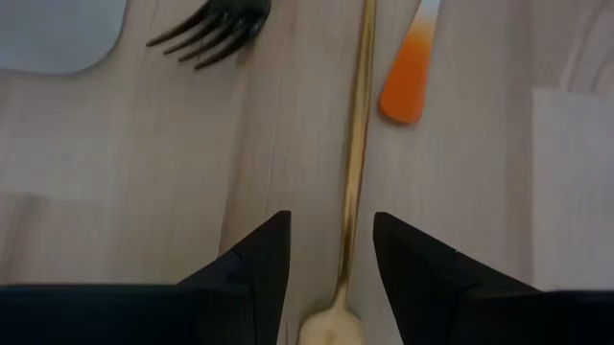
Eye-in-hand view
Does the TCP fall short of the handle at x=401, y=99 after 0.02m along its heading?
yes
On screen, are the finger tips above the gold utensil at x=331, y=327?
yes
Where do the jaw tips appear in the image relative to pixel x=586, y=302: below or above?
above
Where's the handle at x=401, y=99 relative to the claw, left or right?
right
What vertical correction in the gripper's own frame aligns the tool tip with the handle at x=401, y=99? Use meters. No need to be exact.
up 0.04m
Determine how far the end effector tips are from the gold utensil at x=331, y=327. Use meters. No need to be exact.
0.04m
